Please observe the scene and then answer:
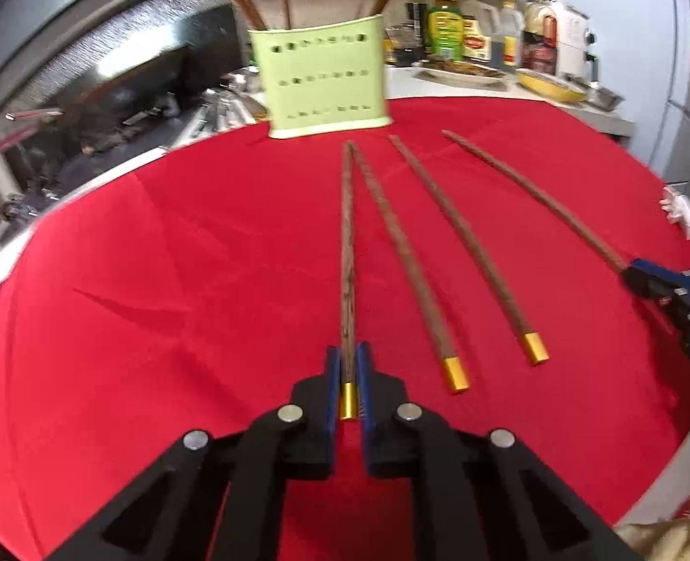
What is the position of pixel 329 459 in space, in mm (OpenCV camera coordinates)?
(-4, 44, 64)

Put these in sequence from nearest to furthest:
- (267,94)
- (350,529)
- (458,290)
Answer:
(350,529) < (458,290) < (267,94)

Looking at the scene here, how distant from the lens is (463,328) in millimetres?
137

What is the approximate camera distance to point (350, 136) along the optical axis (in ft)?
0.97

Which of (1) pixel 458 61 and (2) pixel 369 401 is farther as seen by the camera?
(1) pixel 458 61

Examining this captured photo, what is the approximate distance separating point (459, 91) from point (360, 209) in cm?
41.7

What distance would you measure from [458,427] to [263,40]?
348 mm

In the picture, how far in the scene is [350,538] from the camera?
8.1 cm

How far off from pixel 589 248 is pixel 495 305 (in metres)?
0.11

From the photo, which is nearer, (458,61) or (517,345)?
(517,345)

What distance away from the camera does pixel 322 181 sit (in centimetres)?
23.4

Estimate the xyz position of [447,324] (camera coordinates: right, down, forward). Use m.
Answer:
(0.050, 0.021, 0.139)

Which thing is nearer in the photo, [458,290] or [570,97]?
[458,290]

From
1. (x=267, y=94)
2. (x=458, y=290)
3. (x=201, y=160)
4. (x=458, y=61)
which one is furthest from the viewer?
(x=458, y=61)

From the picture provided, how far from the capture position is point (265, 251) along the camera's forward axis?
0.610ft

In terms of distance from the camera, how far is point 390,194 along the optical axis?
21.4cm

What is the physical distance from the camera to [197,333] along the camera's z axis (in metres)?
0.15

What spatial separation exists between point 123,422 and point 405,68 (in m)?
0.82

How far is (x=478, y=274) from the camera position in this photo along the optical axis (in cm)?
15.8

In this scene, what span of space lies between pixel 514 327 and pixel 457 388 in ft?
0.15

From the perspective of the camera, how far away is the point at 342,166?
246 mm

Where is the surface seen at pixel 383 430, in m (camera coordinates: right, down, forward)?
(0.010, 0.040, 0.074)

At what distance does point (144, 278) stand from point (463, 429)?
0.22 m
